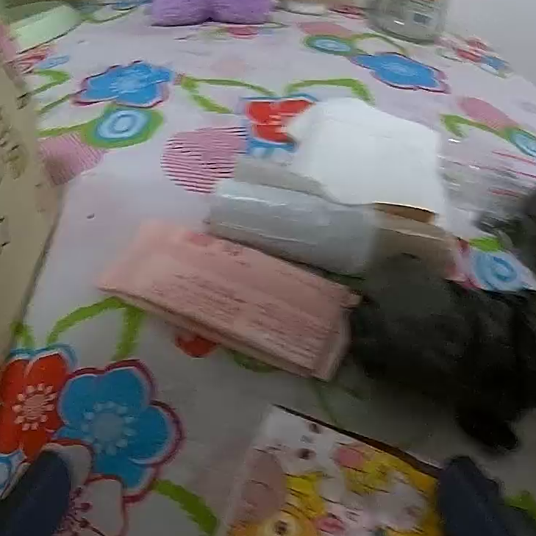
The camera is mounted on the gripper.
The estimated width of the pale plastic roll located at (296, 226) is 2.6 cm.
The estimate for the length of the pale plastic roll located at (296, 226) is 6.4 cm.
